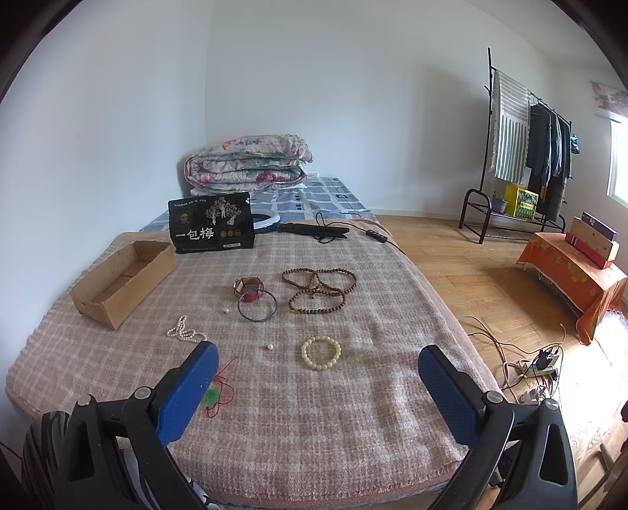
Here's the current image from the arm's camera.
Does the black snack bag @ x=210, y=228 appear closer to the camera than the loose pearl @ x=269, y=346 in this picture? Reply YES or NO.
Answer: NO
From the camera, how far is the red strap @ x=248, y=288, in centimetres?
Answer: 46.5 centimetres
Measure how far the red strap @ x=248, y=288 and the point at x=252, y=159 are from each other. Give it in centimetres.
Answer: 101.9 centimetres
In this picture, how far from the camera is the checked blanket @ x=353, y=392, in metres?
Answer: 0.278 metres
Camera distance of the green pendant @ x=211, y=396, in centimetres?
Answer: 26.3 centimetres
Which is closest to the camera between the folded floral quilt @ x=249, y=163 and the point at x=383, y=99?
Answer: the folded floral quilt @ x=249, y=163
